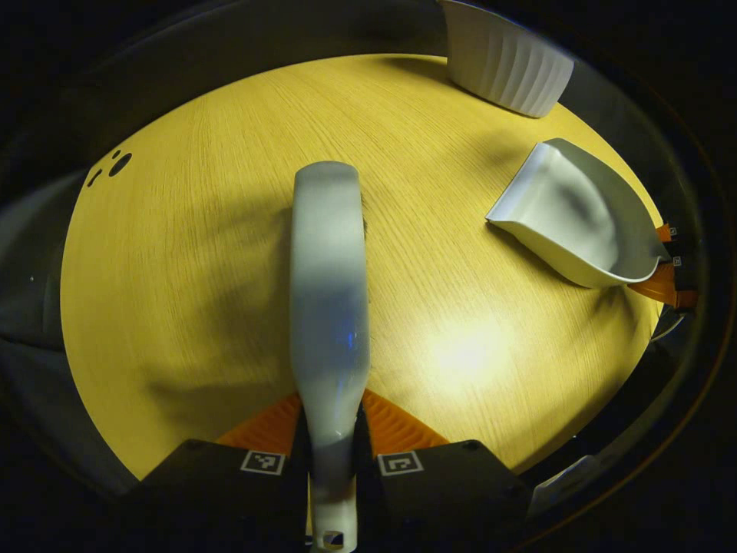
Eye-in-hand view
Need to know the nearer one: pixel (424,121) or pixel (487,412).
That's pixel (487,412).

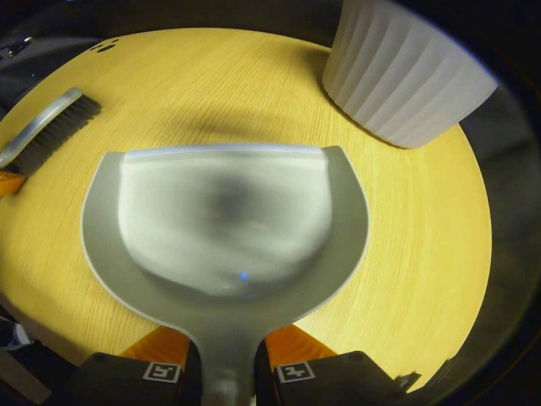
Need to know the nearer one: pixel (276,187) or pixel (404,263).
That's pixel (276,187).

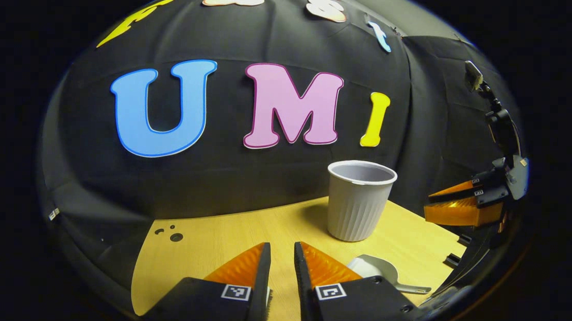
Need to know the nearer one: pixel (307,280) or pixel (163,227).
That's pixel (307,280).

